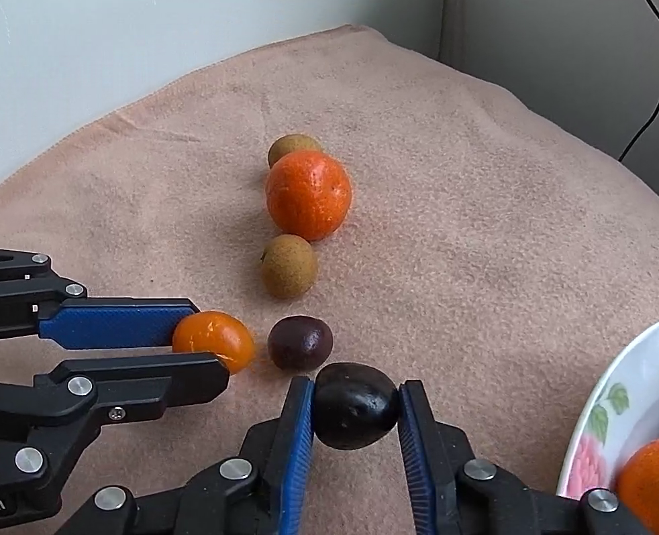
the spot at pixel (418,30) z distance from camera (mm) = 421
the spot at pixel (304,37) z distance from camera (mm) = 339
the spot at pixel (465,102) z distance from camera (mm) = 260
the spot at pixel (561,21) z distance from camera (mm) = 302
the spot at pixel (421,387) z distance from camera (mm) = 111
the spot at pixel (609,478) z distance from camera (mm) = 100
